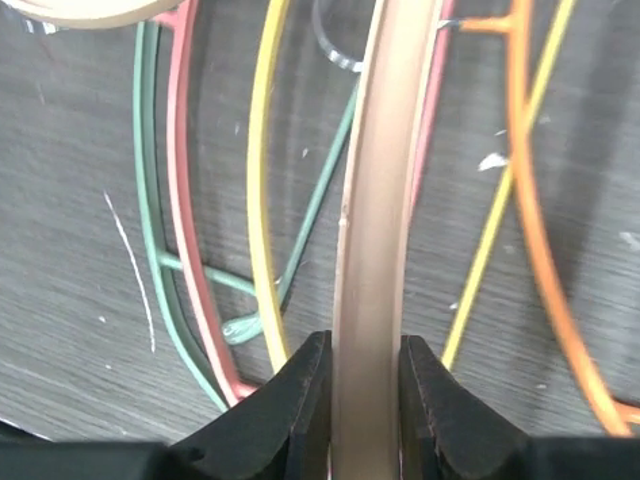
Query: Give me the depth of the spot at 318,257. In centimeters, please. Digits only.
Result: 26.2
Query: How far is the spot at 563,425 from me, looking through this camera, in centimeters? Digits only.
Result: 22.9
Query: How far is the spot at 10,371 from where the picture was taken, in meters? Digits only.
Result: 0.305
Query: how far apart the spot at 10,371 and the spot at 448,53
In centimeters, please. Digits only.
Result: 26.2
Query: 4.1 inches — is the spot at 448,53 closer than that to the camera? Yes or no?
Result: No.
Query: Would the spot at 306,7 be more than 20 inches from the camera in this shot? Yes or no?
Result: No.
